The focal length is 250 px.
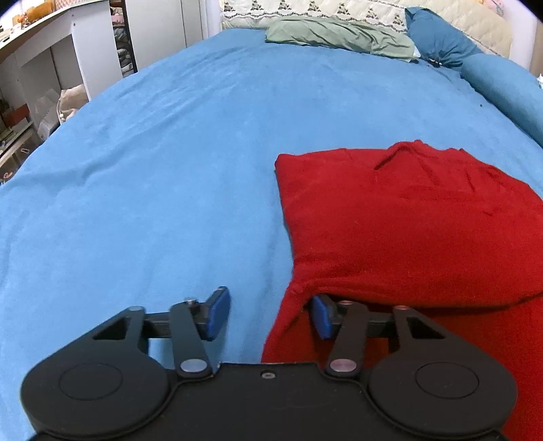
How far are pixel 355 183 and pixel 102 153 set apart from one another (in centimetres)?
30.0

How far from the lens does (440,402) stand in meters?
0.039

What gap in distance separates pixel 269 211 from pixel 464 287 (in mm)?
159

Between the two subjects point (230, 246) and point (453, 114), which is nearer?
point (230, 246)

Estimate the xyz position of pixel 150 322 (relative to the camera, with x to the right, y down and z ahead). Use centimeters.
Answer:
(-4.8, 3.5, 8.8)

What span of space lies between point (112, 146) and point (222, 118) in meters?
0.156

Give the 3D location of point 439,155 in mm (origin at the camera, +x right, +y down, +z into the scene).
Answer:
(218, -105, 259)

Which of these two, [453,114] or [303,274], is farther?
[453,114]

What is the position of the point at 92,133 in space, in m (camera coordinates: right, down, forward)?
(-0.276, -0.159, 0.291)

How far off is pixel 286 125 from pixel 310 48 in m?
0.685

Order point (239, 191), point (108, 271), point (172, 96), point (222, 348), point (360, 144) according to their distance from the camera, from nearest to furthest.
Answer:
point (222, 348) → point (108, 271) → point (239, 191) → point (360, 144) → point (172, 96)

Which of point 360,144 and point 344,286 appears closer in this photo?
point 344,286

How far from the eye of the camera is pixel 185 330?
0.080 meters

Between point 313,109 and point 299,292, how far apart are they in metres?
0.298

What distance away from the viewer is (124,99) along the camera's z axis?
0.375 metres

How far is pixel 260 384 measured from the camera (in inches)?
2.18

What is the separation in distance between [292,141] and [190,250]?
0.563ft

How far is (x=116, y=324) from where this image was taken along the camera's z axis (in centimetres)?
8.0

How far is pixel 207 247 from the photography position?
17.8cm

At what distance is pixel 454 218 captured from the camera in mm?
166

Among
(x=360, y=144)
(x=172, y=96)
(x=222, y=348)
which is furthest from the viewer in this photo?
(x=172, y=96)

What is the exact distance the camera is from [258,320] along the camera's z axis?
145mm

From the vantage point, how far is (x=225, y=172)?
23.4 centimetres
